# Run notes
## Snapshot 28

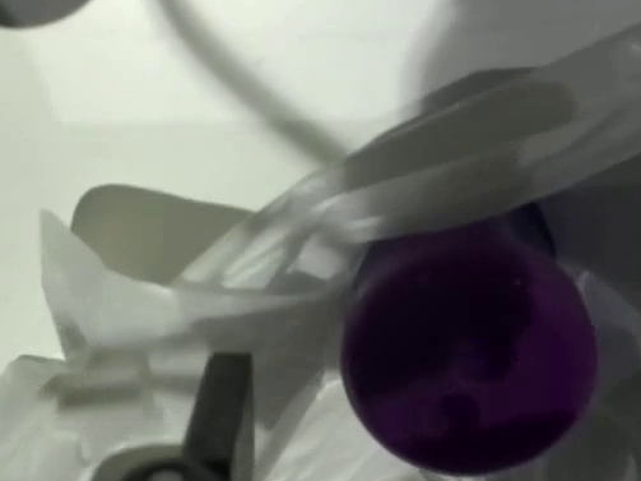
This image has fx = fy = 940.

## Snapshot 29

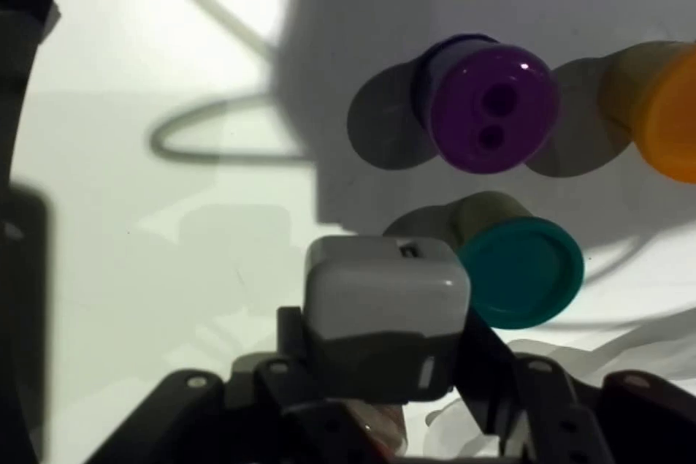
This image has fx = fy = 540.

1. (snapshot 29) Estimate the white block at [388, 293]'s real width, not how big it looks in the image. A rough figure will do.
Somewhere near 5 centimeters.
